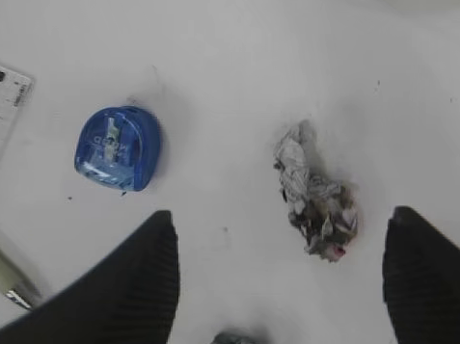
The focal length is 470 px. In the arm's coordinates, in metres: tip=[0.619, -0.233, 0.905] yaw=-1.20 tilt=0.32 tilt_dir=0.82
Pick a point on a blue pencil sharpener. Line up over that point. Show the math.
Blue pencil sharpener: pixel (119, 146)
Going straight down, the gripper lands at: (303, 153)
Error right in the picture ≈ -0.089 m
Error up in the picture ≈ -0.001 m
Picture right, in the arm's axes = (cos(yaw), sin(yaw)) = (cos(-1.20), sin(-1.20)) = (0.362, -0.932)
Picture up, in the arm's axes = (-sin(yaw), cos(yaw)) = (0.932, 0.362)
Move = error right * picture right + error up * picture up = -0.089 * (0.362, -0.932) + (-0.001) * (0.932, 0.362) = (-0.033, 0.083) m
Target = tip + move = (0.619, -0.233) + (-0.033, 0.083) = (0.586, -0.150) m
Distance to move = sqrt((-0.033)^2 + 0.083^2) = 0.089 m
Lined up already (within 0.02 m)? 0.089 >= 0.02, so no
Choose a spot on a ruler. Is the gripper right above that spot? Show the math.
Ruler: pixel (1, 88)
Going straight down, the gripper lands at: (303, 153)
Error right in the picture ≈ -0.164 m
Error up in the picture ≈ 0.025 m
Picture right, in the arm's axes = (cos(yaw), sin(yaw)) = (cos(-1.20), sin(-1.20)) = (0.362, -0.932)
Picture up, in the arm's axes = (-sin(yaw), cos(yaw)) = (0.932, 0.362)
Move = error right * picture right + error up * picture up = -0.164 * (0.362, -0.932) + 0.025 * (0.932, 0.362) = (-0.036, 0.162) m
Target = tip + move = (0.619, -0.233) + (-0.036, 0.162) = (0.583, -0.071) m
Distance to move = sqrt((-0.036)^2 + 0.162^2) = 0.166 m
Lined up (within 0.02 m)? 0.166 >= 0.02, so no
